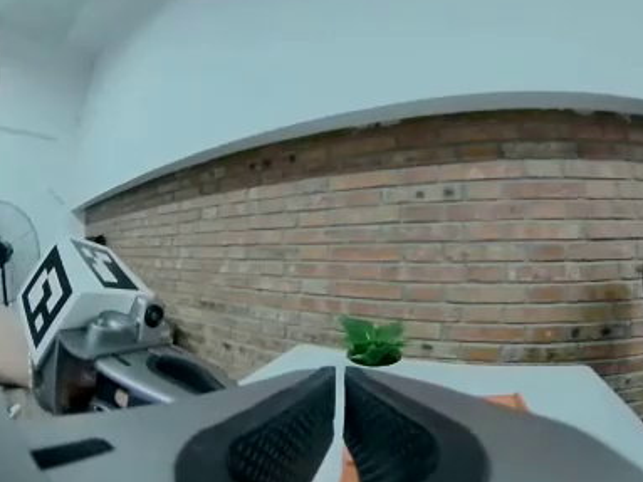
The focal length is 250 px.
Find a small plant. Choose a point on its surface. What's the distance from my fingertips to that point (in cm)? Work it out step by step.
Where the fingertips would meet: pixel (324, 364), depth ≈ 10.7 cm
Small plant: pixel (371, 345), depth ≈ 43.1 cm
Ahead = object depth − fingertip depth = 43.1 − 10.7 = 32.4 cm
Right of the fingertips ≈ 6.4 cm
Down from the fingertips ≈ 12.5 cm
Distance = √(ahead² + right² + down²) = √(32.4² + 6.4² + 12.5²) = 35.3 cm
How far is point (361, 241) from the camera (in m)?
0.819
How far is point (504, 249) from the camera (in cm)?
65.4
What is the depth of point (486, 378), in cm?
49.6
